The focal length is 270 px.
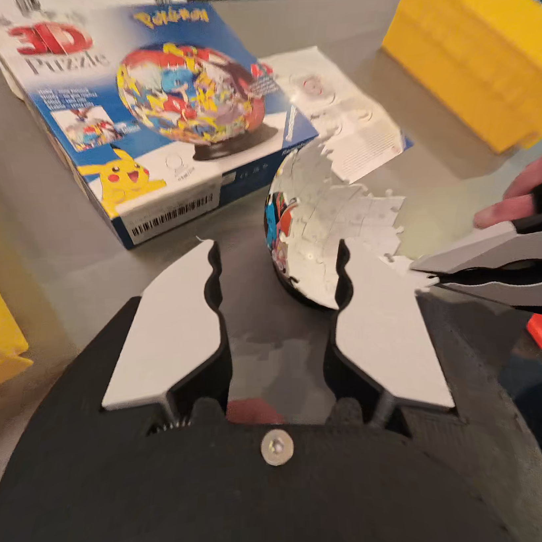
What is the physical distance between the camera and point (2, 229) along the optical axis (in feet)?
0.64

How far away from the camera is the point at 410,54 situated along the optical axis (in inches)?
15.88

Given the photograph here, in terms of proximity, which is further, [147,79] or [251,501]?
[147,79]

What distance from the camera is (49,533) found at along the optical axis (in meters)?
0.04

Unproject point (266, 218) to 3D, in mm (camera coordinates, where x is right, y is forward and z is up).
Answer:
(-2, 166, 33)

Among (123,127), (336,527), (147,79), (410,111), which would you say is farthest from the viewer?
(410,111)

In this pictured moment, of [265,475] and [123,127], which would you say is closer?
[265,475]

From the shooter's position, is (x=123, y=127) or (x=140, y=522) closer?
(x=140, y=522)

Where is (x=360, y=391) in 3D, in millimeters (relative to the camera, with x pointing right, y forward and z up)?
(22, 66, -29)

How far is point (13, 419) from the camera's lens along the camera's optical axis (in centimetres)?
16.0

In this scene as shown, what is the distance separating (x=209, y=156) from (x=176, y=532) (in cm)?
20.7

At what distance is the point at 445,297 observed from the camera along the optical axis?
267 mm

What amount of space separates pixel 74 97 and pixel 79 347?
174 millimetres

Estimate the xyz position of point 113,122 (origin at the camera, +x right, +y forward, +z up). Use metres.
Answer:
(-0.112, 0.191, 0.107)

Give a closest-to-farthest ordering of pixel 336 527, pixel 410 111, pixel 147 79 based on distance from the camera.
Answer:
1. pixel 336 527
2. pixel 147 79
3. pixel 410 111

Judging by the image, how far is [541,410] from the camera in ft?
0.84

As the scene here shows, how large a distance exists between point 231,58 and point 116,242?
20.1 cm

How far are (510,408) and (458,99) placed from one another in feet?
1.66

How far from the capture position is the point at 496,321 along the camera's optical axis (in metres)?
0.27

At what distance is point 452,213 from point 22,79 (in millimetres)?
421

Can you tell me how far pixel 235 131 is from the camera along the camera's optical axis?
8.57 inches

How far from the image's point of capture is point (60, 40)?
0.20 metres

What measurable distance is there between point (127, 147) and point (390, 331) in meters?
0.20
